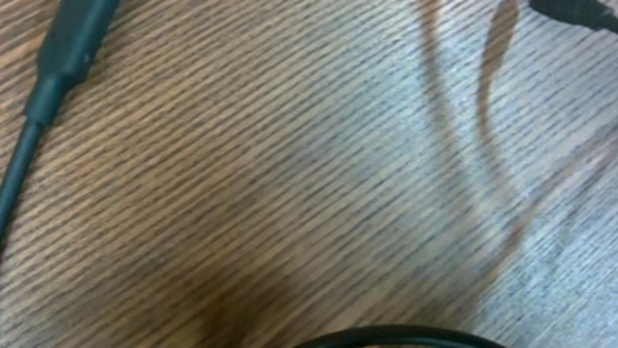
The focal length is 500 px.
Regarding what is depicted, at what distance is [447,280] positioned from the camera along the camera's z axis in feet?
0.477

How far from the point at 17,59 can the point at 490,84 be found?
0.128 m

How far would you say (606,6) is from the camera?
171mm

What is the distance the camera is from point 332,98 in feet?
0.446

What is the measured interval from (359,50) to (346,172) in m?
0.033

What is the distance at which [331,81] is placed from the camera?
13.6cm

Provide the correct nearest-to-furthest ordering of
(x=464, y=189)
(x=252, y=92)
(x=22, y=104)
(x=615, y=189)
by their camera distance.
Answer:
(x=22, y=104)
(x=252, y=92)
(x=464, y=189)
(x=615, y=189)

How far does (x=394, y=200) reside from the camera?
14.1 cm

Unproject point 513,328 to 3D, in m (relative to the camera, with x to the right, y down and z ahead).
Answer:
(0.061, 0.047, 0.154)

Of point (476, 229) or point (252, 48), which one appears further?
point (476, 229)

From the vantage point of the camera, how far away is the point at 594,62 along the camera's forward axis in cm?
17.6

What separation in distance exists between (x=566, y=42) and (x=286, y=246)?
115mm

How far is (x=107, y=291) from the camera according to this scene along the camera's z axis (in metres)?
0.108

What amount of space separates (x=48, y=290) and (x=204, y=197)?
0.134 feet

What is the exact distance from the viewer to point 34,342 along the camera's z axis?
0.101 metres

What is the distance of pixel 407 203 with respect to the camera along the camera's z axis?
142mm

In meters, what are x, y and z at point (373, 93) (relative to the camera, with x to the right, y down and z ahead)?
(0.017, -0.022, 0.141)

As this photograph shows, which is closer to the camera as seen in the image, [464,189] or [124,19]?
[124,19]

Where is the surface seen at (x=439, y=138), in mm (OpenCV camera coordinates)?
(37, -10, 149)

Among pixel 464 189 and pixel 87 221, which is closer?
pixel 87 221

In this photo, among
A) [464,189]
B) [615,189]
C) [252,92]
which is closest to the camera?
[252,92]

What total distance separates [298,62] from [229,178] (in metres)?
0.036
